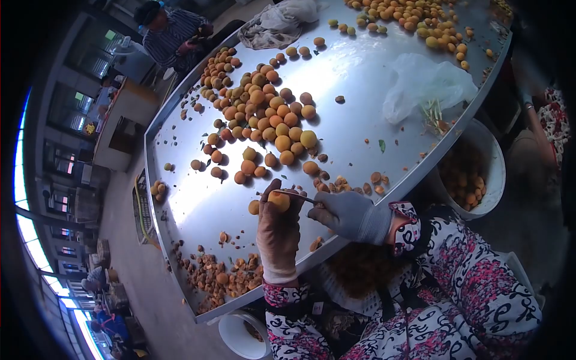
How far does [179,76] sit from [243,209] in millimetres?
1047

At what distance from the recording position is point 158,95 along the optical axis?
6.649 feet

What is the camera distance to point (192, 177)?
0.613m

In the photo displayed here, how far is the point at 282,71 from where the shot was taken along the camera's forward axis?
0.561 metres

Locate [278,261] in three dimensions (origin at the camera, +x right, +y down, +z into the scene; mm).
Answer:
(-28, 129, 287)

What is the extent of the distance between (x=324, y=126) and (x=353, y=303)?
65.0 cm

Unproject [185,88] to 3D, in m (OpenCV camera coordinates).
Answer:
(-0.619, -0.540, 0.793)

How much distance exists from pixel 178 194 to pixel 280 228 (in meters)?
0.560

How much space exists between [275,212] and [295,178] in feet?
0.649

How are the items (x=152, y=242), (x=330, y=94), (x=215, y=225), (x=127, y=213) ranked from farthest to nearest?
(x=127, y=213) → (x=152, y=242) → (x=215, y=225) → (x=330, y=94)

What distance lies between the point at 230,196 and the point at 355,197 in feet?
1.264

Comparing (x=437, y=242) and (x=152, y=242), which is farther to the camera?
(x=152, y=242)

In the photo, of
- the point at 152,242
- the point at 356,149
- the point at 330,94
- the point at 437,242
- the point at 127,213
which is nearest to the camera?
the point at 437,242

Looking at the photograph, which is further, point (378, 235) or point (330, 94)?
point (330, 94)

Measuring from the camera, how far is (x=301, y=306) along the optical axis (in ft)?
0.954

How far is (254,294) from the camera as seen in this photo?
39.4 centimetres

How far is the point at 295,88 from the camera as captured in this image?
52.3 centimetres

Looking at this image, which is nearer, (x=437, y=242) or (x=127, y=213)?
(x=437, y=242)

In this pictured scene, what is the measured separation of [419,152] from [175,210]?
2.749 ft

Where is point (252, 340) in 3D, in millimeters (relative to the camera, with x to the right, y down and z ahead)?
(-205, 741, 618)

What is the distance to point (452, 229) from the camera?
0.670ft

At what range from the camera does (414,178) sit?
314mm

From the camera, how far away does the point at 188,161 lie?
637mm
